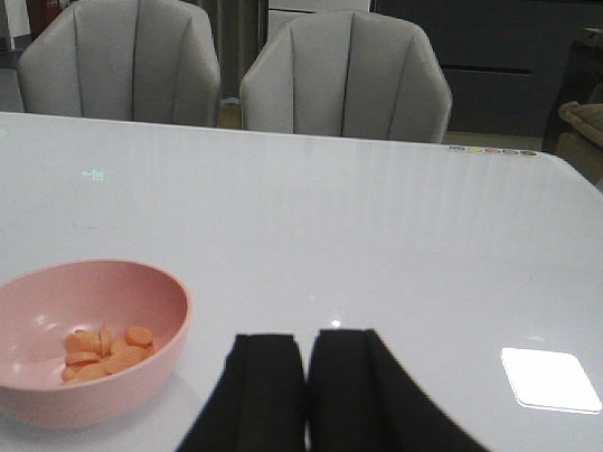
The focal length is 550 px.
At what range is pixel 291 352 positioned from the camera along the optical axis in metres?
0.11

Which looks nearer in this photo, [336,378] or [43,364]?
[336,378]

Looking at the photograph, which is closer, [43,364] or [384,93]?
[43,364]

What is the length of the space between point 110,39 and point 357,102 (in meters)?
0.63

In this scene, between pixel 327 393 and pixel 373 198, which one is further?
pixel 373 198

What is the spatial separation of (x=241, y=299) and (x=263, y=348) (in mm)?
364

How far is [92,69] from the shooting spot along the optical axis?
136.1cm

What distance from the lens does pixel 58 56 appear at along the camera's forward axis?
131.5 cm

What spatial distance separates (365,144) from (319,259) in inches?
15.60

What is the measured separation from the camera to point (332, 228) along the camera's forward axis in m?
0.60

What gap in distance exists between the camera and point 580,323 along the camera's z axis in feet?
1.54

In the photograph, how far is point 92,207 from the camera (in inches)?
24.19

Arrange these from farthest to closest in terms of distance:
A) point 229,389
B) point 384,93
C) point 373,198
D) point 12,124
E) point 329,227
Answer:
point 384,93
point 12,124
point 373,198
point 329,227
point 229,389

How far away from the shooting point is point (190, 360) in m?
0.39

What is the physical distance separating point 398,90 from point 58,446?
1112 mm

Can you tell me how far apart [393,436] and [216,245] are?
18.90 inches

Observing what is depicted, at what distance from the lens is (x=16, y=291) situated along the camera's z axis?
362mm

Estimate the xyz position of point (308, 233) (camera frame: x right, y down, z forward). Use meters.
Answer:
(0.007, 0.008, 0.591)

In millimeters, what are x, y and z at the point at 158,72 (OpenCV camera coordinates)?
(-354, -380, 1359)

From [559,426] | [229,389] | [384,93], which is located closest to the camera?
[229,389]

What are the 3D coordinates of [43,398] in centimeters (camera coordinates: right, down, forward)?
(-13.2, 8.8, 28.1)

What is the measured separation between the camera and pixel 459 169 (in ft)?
2.63

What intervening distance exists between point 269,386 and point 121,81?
1.42m
